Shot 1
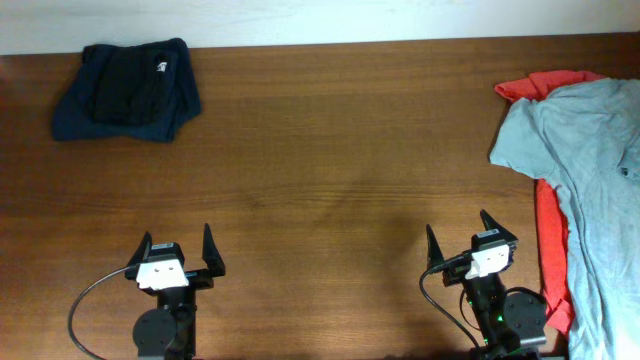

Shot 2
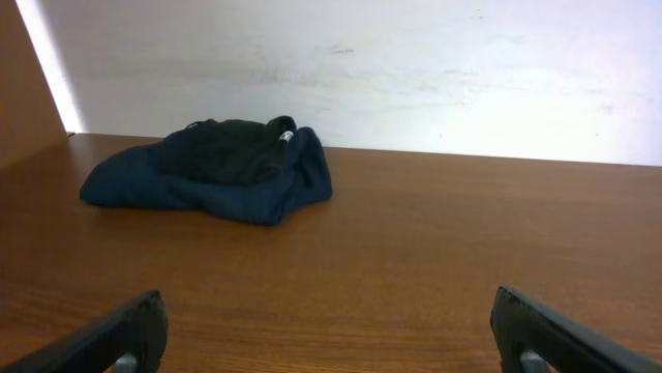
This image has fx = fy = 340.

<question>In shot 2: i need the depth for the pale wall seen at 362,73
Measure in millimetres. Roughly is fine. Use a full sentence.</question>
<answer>Measured from the camera, the pale wall seen at 362,73 is 562 mm away.</answer>
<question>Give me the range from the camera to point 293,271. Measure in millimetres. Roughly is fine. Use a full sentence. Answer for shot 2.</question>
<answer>The photo places point 293,271 at a depth of 342 mm.</answer>
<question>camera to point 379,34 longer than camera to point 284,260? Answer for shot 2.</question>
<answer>yes</answer>
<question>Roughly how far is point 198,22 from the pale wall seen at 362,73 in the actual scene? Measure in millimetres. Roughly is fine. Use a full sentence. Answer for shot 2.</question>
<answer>Measured point to point, point 198,22 and the pale wall seen at 362,73 are 282 mm apart.</answer>
